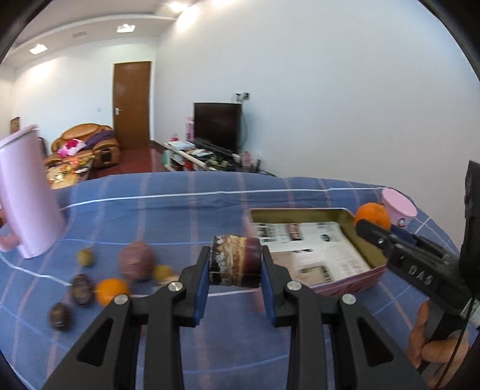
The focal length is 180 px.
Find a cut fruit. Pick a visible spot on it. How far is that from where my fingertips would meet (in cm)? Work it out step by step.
Where the fingertips would meet: at (234, 253), depth: about 13.1 cm
Cut fruit: at (235, 260), depth: about 10.2 cm
Forward = object depth - fingertip depth = 10.2 - 13.1 = -2.9 cm
Right of the fingertips: about 0.0 cm
Down from the fingertips: about -0.3 cm
Total distance = sqrt(forward^2 + right^2 + down^2) = sqrt((-2.9)^2 + 0.0^2 + (-0.3)^2) = 2.9 cm
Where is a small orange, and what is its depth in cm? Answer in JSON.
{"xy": [111, 291], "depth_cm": 14.9}
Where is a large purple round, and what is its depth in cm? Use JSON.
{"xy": [136, 264], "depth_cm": 17.7}
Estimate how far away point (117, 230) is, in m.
0.265
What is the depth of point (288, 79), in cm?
109.0
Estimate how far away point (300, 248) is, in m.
0.277
